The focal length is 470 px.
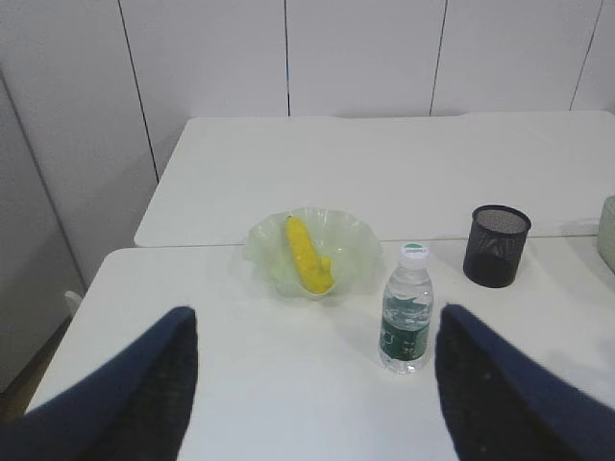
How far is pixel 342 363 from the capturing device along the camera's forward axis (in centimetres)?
62.2

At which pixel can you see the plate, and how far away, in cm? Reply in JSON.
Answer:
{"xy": [355, 240], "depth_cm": 79.9}

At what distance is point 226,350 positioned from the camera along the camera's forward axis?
64.2cm

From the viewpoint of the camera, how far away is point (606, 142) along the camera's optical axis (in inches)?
46.98

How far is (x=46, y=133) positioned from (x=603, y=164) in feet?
4.748

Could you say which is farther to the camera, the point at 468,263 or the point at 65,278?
the point at 65,278

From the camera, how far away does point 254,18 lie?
119.3cm

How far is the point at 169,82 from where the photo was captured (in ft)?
4.194

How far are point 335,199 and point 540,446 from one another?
2.969 feet

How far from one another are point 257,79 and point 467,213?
682mm

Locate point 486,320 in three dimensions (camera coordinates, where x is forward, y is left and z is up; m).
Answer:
(0.687, -0.258, -0.152)

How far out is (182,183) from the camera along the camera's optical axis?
103.0 centimetres

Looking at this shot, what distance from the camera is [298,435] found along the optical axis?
53.9 cm

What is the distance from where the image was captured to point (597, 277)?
0.767 meters

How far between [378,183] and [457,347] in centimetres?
93.4

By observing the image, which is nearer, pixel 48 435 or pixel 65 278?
pixel 48 435

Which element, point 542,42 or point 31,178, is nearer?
point 542,42

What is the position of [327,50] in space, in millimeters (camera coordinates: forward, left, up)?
(1248, -50, 434)
